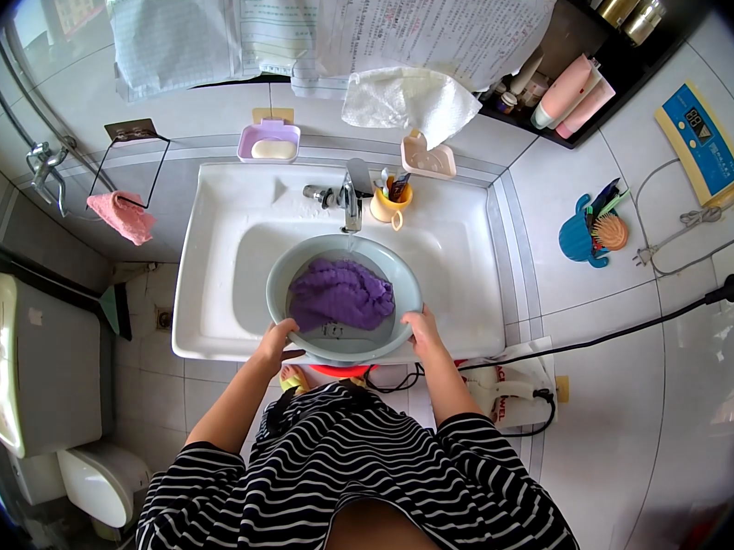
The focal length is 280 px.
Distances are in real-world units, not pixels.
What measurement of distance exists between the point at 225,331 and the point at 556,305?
721mm

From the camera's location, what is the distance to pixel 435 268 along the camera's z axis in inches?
28.95

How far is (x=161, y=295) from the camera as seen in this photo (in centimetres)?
124.6

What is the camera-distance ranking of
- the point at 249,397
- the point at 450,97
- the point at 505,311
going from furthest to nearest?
1. the point at 505,311
2. the point at 249,397
3. the point at 450,97

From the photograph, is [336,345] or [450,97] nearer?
[450,97]

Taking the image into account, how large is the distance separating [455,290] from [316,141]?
0.51m

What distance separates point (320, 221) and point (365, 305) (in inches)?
9.48

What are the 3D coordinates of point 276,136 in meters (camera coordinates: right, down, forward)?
(-0.184, -0.283, 0.507)

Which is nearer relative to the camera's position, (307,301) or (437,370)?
(437,370)

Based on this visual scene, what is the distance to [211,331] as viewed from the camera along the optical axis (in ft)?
1.85

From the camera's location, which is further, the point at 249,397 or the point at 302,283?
the point at 302,283

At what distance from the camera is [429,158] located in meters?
0.58

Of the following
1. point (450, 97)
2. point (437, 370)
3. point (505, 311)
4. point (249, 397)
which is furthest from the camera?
point (505, 311)

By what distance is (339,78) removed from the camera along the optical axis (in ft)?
0.97

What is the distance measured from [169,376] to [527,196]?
1.60 metres

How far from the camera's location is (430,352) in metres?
0.47

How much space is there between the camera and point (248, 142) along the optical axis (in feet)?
1.65

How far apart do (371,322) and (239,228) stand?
39.1 centimetres

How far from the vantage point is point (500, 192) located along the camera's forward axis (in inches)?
27.37

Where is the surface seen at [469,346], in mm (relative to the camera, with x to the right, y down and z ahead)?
(252, 177, 653)

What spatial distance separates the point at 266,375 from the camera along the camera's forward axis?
0.41 m

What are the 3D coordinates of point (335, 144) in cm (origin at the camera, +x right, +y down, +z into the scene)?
(-7.0, -29.5, 58.8)

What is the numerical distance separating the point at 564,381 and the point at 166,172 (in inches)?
47.58
